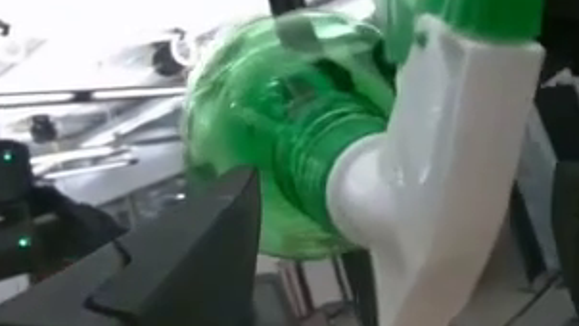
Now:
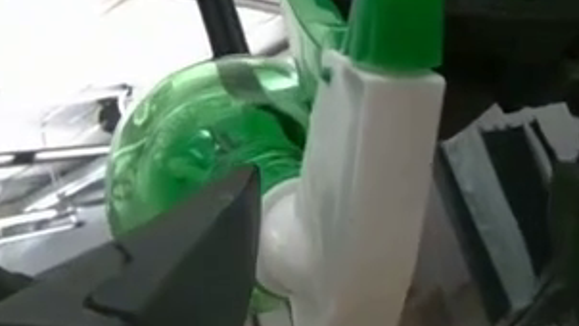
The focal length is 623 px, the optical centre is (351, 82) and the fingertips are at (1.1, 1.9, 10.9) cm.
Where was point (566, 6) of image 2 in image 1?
out of view
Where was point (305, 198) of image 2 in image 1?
[391, 155]
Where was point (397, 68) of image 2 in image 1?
[498, 36]
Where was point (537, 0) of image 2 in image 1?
out of view
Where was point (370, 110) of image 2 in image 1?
[470, 75]
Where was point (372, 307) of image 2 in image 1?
[457, 262]
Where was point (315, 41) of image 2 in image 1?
[404, 4]
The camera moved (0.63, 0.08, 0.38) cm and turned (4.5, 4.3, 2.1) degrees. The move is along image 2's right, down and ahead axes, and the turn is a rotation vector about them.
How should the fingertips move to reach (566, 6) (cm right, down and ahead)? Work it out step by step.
Match in image 1: out of view, so can't triangulate
Estimated depth ≈ 17.9 cm
Right of the camera = (x - centre x) · depth / focal length = (566 - 351) · 17.9 / 623 = 6.2 cm
Down from the camera = (y - centre y) · depth / focal length = (6 - 82) · 17.9 / 623 = -2.2 cm
From the fingertips = (right, down, depth) - fingertips = (6.2, -2.2, 17.9) - (1.1, 1.9, 10.9) = (5.1, -4.1, 7.0) cm
Would the fingertips close on that exact spot? no
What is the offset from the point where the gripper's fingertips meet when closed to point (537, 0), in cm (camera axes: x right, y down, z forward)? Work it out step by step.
Match in image 1: out of view, so can't triangulate
Estimated depth ≈ 18.1 cm
Right of the camera = (x - centre x) · depth / focal length = (537 - 351) · 18.1 / 623 = 5.4 cm
Down from the camera = (y - centre y) · depth / focal length = (0 - 82) · 18.1 / 623 = -2.4 cm
From the fingertips = (right, down, depth) - fingertips = (5.4, -2.4, 18.1) - (1.1, 1.9, 10.9) = (4.3, -4.3, 7.2) cm
Would the fingertips close on that exact spot? no
